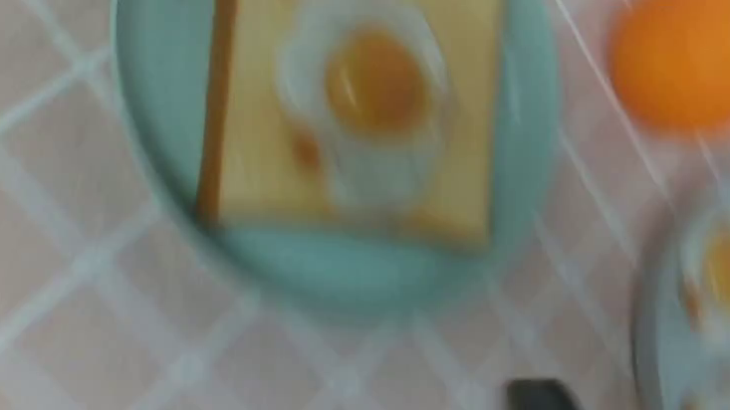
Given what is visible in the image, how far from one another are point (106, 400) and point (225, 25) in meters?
0.128

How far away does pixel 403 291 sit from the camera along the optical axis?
0.340 metres

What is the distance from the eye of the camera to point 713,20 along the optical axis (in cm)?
39.2

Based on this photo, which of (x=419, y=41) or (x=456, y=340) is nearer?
(x=419, y=41)

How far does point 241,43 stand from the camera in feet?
0.936

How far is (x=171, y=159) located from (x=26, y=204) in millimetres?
50

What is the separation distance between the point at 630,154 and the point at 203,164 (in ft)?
0.792

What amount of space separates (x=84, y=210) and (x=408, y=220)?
0.111m

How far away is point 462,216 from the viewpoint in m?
0.330

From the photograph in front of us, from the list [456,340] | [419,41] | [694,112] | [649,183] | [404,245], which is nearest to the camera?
[419,41]

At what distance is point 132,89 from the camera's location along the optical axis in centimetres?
29.9

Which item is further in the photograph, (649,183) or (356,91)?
(649,183)

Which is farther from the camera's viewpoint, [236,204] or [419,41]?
[419,41]

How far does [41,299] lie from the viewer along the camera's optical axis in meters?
0.282

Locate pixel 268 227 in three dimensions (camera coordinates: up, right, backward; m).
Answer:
(-0.008, -0.035, -0.323)

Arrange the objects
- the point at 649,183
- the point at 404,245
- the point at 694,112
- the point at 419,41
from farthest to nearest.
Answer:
the point at 649,183, the point at 694,112, the point at 404,245, the point at 419,41

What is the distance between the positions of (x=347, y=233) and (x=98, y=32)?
0.115m

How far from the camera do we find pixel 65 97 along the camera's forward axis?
0.946 feet

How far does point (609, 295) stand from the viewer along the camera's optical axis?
0.435 meters

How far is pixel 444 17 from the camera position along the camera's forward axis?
32.5 centimetres

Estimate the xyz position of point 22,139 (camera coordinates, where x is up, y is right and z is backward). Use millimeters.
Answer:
(20, -107, -280)

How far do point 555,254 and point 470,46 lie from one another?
128mm

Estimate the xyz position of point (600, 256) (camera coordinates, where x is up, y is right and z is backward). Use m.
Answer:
(-0.025, 0.112, -0.435)
